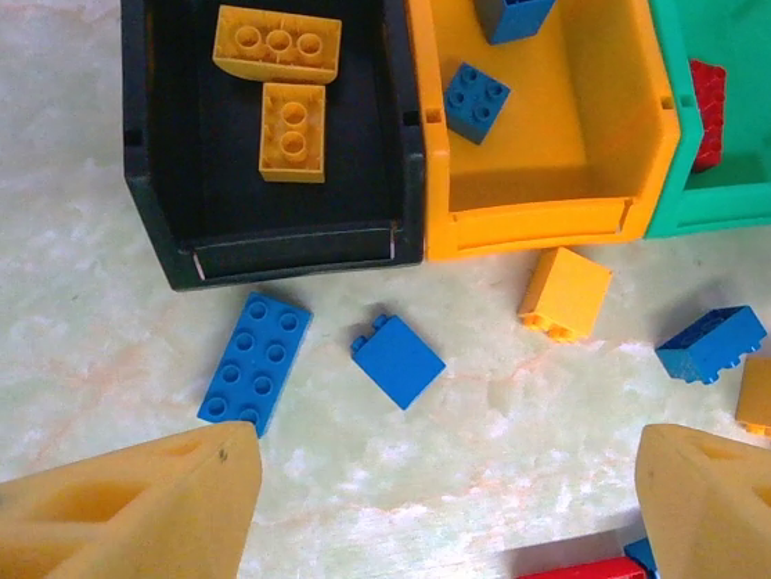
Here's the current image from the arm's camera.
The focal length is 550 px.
The spot occupied by the green bin at column 745, row 202 is where the black bin at column 289, row 255 needs to end up; what move in the camera's left/right, up/down and forward/back directions gets it there?
[A] 0.239 m to the right, 0.028 m down, 0.040 m forward [B] 0.239 m to the right, 0.028 m up, 0.040 m forward [C] 0.239 m to the left, 0.028 m down, 0.040 m forward [D] 0.239 m to the left, 0.028 m up, 0.040 m forward
-> [B]
Horizontally in the photo, is the path from the orange bin at column 539, row 227 to the black bin at column 289, row 255 to the right or to the left?
[A] left [B] right
-> [A]
Does a forward move of 0.43 m leave the gripper's fingertips short of the orange bin at column 539, row 227?
[A] Yes [B] No
-> [B]
